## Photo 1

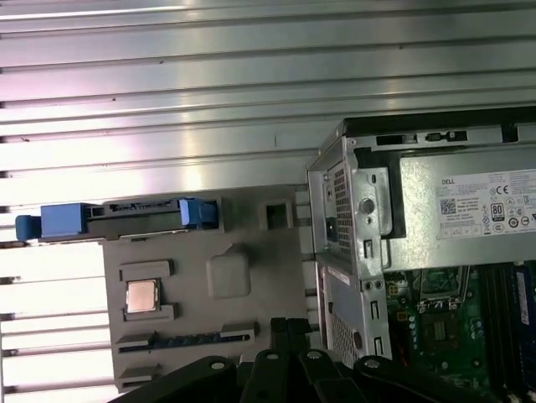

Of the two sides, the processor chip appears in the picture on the left.
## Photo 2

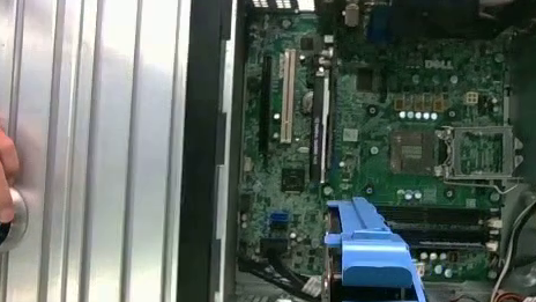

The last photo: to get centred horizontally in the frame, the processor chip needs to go left.
